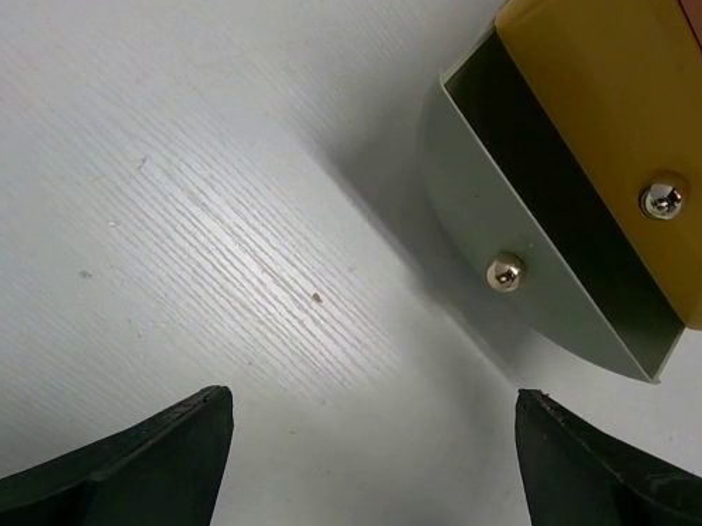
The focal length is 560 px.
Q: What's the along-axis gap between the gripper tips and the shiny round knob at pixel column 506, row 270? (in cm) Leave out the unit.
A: 14.6
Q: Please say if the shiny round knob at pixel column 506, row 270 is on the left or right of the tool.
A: right
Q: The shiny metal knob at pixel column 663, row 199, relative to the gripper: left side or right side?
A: right
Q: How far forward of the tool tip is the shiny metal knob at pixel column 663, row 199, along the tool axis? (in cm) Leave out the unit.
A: 13.5
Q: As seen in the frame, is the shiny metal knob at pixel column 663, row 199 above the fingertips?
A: yes
